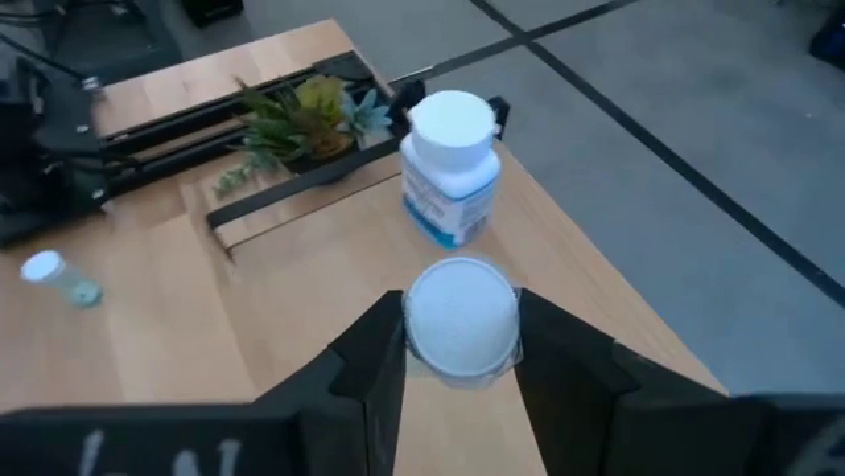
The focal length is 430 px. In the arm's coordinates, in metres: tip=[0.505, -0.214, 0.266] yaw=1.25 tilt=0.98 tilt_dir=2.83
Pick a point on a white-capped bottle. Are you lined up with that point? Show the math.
White-capped bottle: pixel (460, 317)
Going straight down, the gripper lands at: (462, 306)
Gap right in the picture ≈ -0.002 m
Gap up in the picture ≈ -0.010 m
Picture right, in the arm's axes = (cos(yaw), sin(yaw)) = (cos(1.25), sin(1.25)) = (0.315, 0.949)
Picture up, in the arm's axes = (-sin(yaw), cos(yaw)) = (-0.949, 0.315)
Move = gap right × picture right + gap up × picture up = -0.002 × (0.315, 0.949) + (-0.010) × (-0.949, 0.315) = (0.009, -0.005) m
Target = tip + move = (0.505, -0.214) + (0.009, -0.005) = (0.514, -0.219) m
Length of the move = √(0.009² + (-0.005)²) = 0.010 m
Lined up (within 0.02 m)? 0.010 < 0.02, so yes
